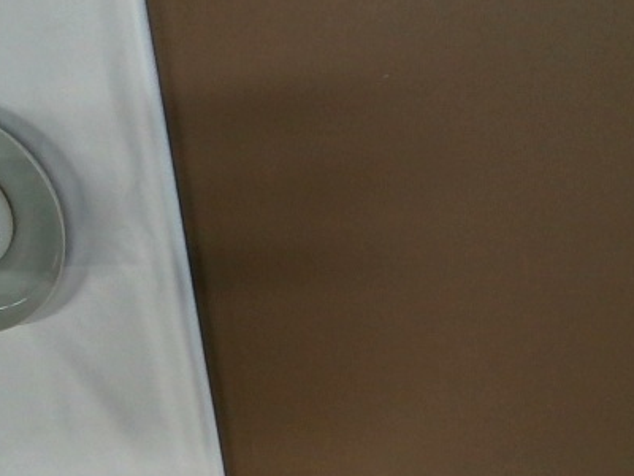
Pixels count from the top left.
(1) Which one is less deep in the scene, pixel (126, 368) or pixel (379, 49)?
Solution: pixel (379, 49)
(2) Quick one: depth of pixel (612, 438) (cm)? Just the number.
Solution: 49.5
(3) please estimate depth for pixel (542, 268)
(Unit: cm) Just the number.
Solution: 45.4
(4) Can you tell how far pixel (233, 278) is from the camera (cm)? Just the number.
Solution: 47.2
(5) distance from camera to pixel (92, 222) (cm)? Just the number.
Solution: 46.4
